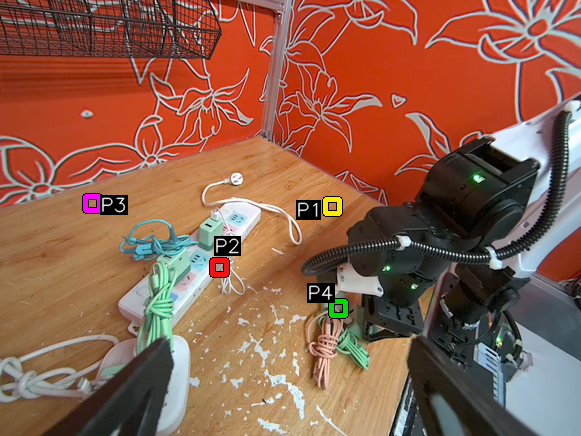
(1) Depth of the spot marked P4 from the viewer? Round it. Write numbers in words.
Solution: Forty-two centimetres.
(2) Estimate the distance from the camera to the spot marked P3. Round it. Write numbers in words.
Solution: Fifty-two centimetres.
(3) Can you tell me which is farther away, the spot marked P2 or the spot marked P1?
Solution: The spot marked P1.
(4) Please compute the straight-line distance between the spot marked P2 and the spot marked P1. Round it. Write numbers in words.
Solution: Thirty-six centimetres.
